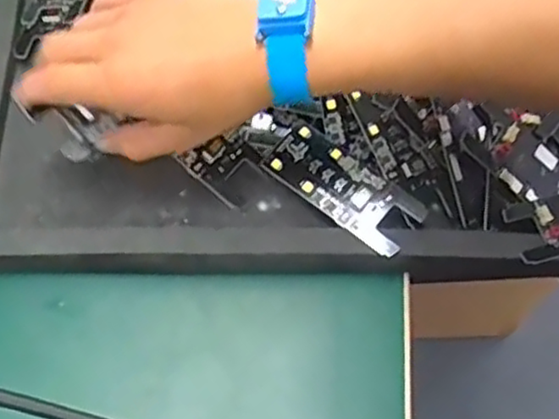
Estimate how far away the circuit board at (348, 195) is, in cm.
41.8
